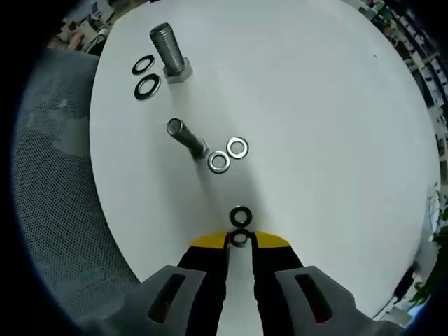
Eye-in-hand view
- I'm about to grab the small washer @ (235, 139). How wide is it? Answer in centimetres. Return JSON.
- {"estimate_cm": 1.9}
